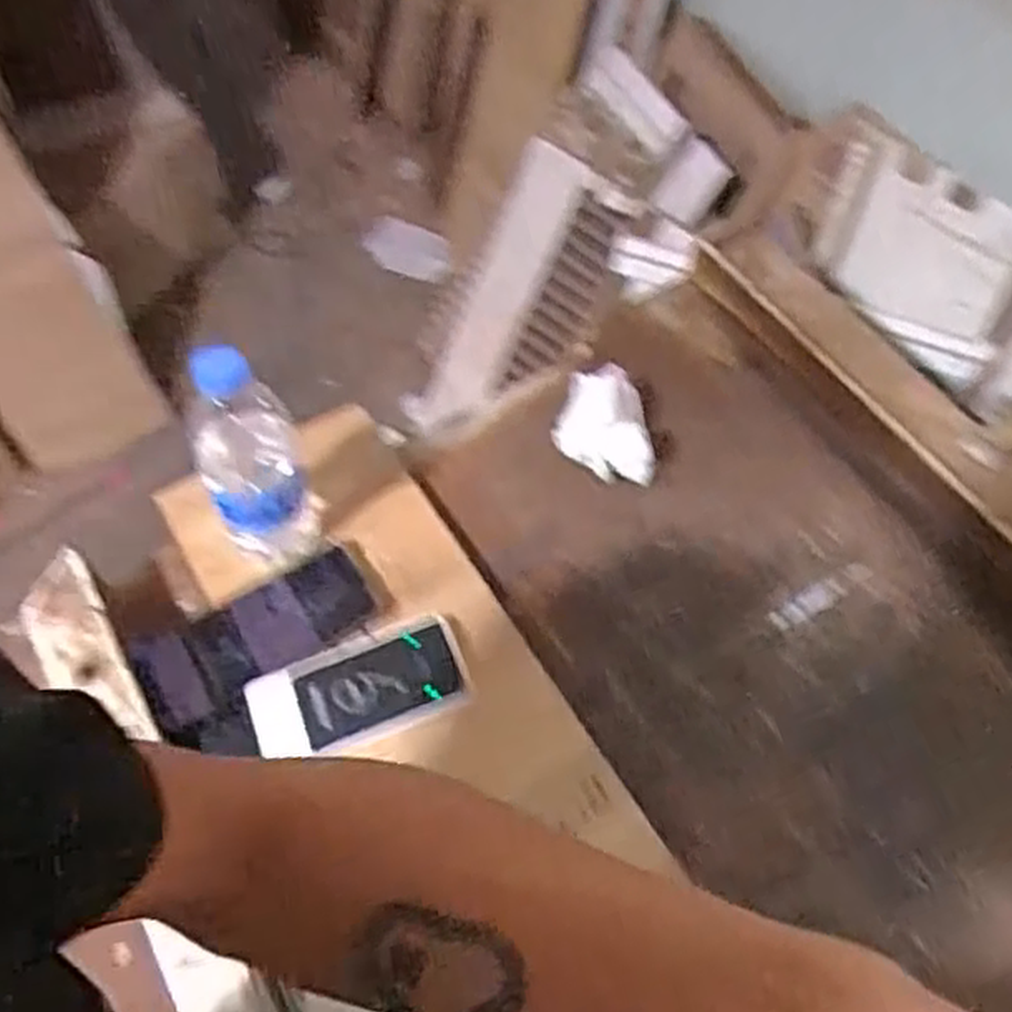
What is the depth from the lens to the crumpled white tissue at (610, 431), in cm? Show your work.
Edges: (609, 362), (609, 483)
True size across the view ≈ 11.0 cm
Size in pixels = 483 - 362 = 121 px
Focal length ≈ 930 px
Depth = focal length * true size / size in pixels = 930 * 11.0 / 121 = 84.5 cm
